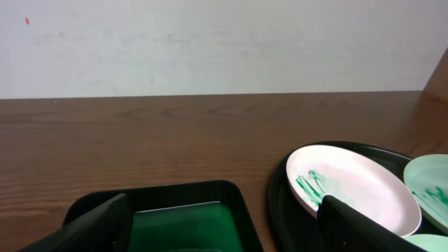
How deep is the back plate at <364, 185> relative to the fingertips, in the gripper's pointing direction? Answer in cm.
Roughly 21 centimeters.

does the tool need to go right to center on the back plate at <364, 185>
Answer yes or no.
Yes.

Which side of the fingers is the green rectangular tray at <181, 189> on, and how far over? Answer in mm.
55 millimeters to the left.

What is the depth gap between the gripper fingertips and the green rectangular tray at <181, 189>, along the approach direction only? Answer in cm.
Roughly 15 centimeters.

